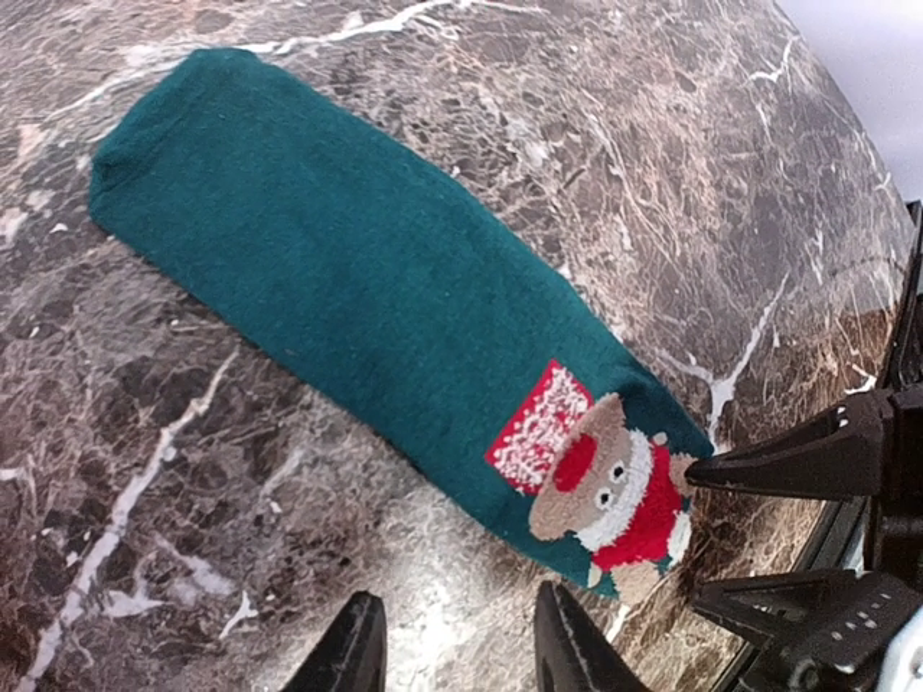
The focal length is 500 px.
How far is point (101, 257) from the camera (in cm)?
13.0
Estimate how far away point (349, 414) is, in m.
0.148
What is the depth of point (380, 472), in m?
0.148
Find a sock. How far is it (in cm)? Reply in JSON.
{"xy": [332, 244], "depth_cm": 14.6}
